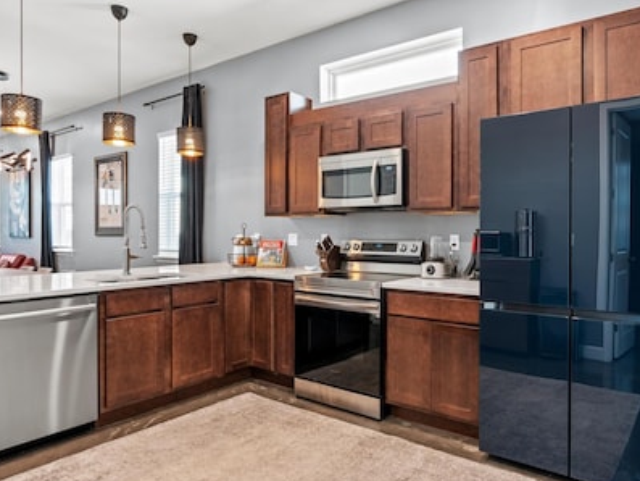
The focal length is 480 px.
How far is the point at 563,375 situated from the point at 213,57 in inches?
171

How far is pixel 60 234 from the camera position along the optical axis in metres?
7.69

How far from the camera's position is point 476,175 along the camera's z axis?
120 inches

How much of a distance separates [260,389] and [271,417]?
605mm

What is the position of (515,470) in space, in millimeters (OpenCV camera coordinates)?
(1015, 1187, 2488)

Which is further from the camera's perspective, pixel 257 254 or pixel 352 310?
pixel 257 254

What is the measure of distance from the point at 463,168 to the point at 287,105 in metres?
1.72

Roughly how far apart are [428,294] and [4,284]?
2600 millimetres

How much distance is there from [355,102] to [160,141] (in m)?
3.14

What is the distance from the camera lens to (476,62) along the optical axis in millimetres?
2967

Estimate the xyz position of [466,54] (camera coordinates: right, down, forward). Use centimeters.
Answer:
(95, -120, 302)

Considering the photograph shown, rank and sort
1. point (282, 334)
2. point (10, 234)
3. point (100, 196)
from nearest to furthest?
point (282, 334)
point (100, 196)
point (10, 234)

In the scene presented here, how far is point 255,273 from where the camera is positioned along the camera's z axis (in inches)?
157

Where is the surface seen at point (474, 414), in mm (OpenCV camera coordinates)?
(902, 1000, 2786)

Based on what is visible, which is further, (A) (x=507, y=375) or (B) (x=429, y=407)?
(B) (x=429, y=407)

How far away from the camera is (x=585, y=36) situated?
253 centimetres

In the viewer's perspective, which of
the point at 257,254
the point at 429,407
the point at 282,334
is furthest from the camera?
the point at 257,254

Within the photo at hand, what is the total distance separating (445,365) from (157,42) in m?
3.94

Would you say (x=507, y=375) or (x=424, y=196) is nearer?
(x=507, y=375)

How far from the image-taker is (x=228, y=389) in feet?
12.7

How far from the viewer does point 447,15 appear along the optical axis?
3513 mm

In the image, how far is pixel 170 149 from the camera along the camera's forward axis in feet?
19.1

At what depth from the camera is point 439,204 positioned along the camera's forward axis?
322 centimetres
